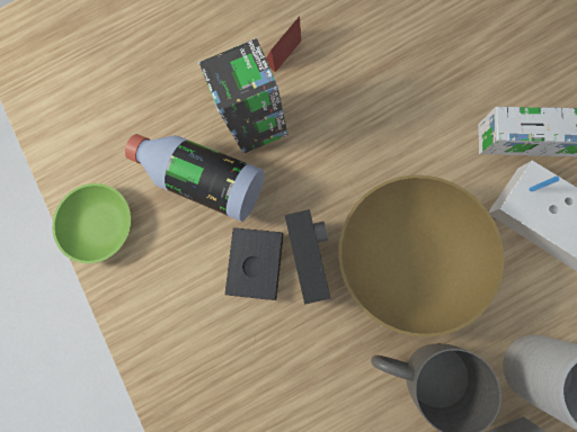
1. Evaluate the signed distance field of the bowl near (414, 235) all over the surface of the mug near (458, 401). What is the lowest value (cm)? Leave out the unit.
1
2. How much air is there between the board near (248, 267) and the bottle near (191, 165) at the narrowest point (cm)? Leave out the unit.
1
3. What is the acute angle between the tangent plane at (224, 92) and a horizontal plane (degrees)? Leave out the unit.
0
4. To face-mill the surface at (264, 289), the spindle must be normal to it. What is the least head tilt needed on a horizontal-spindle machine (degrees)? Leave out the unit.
90
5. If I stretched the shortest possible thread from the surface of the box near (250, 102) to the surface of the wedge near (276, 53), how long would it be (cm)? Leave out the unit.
3
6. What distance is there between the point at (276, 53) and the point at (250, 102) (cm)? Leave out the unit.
12
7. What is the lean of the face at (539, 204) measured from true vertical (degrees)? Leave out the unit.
90
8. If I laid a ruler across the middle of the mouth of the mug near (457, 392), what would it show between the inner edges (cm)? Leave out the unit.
7
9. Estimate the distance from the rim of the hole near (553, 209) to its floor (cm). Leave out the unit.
1
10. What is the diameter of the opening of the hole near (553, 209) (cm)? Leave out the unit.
1
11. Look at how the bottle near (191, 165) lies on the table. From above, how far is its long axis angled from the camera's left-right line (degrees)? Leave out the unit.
23
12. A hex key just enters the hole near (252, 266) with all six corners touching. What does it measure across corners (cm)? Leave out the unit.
2
